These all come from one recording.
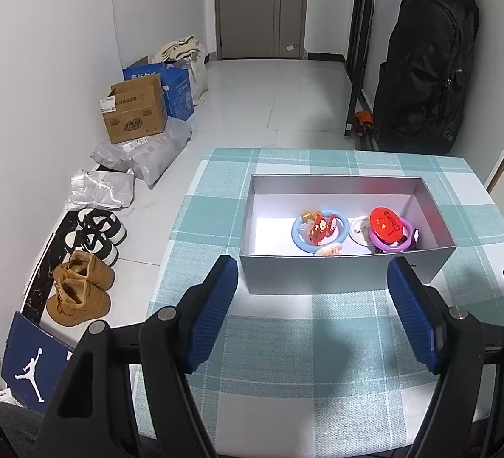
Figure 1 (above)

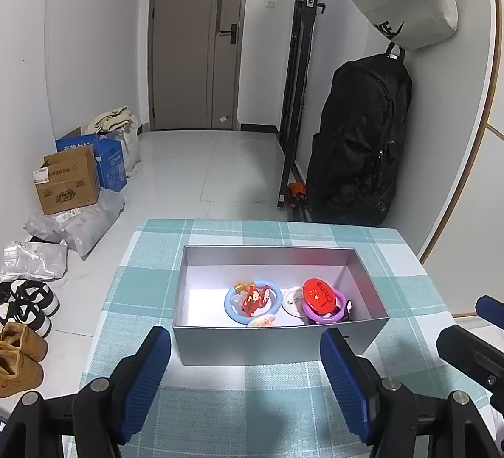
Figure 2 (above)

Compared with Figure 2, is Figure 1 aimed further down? yes
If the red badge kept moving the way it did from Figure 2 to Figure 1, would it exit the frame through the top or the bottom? the top
